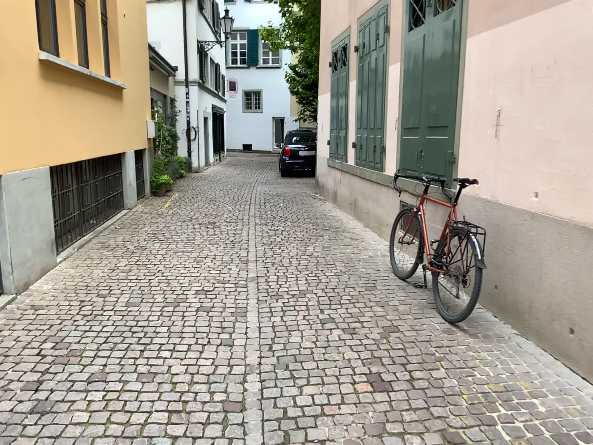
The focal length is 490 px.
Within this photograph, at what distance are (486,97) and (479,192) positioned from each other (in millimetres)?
752

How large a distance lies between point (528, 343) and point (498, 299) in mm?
477

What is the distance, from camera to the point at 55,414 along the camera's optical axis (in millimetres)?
2494

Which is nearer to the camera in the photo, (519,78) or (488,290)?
(519,78)

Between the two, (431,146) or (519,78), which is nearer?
(519,78)

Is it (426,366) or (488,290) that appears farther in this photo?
(488,290)

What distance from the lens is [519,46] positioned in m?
3.44

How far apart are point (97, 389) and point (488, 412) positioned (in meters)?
2.12

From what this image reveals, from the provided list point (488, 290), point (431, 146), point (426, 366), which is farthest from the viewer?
point (431, 146)

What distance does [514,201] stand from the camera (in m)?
3.51

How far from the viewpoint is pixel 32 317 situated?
372cm

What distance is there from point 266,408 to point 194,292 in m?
1.96

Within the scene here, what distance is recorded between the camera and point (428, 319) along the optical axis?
3.79 meters

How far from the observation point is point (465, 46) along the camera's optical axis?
4180mm

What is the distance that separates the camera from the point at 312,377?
2949 mm

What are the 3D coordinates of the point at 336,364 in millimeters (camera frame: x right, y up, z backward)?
(281, -894, -3119)

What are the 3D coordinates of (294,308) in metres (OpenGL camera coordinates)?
(0.02, -0.71, -4.09)

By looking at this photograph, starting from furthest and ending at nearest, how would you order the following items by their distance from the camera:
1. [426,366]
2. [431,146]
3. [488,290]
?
[431,146] > [488,290] > [426,366]

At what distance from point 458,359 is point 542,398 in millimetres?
555

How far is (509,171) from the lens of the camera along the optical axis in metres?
3.56

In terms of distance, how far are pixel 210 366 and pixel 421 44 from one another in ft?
12.4

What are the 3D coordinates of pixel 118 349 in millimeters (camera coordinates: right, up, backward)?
(-1142, -838, -3242)

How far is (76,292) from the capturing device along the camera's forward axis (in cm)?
433
